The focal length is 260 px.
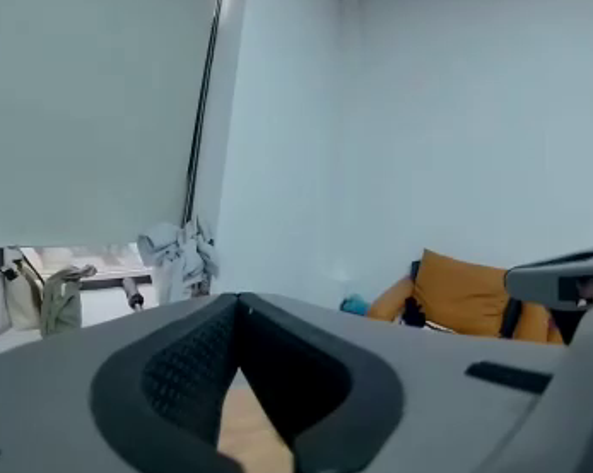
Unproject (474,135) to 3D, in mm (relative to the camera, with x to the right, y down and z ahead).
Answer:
(1082, -528, 1379)

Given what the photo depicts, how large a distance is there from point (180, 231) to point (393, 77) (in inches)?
65.99

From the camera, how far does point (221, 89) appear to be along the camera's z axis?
1092 mm

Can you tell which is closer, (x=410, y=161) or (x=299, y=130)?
(x=299, y=130)

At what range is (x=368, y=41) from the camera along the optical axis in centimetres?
158.5

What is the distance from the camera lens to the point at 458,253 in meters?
1.532

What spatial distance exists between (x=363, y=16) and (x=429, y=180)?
1329mm

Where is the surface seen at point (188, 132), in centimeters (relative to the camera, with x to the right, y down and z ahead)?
(-54.1, -52.4, 116.1)

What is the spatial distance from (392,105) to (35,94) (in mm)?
1990

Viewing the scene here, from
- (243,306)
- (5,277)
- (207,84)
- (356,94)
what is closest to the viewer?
(243,306)

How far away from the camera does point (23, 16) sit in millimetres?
374

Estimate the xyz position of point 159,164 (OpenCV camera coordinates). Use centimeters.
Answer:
(-65.3, -32.9, 109.1)

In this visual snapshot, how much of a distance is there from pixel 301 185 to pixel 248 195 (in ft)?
1.492

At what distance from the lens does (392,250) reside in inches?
69.18

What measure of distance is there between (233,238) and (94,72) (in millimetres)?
1003

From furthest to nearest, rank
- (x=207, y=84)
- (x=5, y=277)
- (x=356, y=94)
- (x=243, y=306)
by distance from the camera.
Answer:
(x=356, y=94) → (x=207, y=84) → (x=5, y=277) → (x=243, y=306)

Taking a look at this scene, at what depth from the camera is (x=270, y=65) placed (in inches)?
46.03

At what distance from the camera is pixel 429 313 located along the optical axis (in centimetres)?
139.6

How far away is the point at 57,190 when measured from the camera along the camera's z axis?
74.5 centimetres

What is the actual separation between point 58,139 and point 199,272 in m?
0.819

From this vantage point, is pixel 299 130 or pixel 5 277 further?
pixel 299 130

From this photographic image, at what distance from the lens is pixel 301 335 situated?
8.5 cm

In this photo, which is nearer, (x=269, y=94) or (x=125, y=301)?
(x=125, y=301)
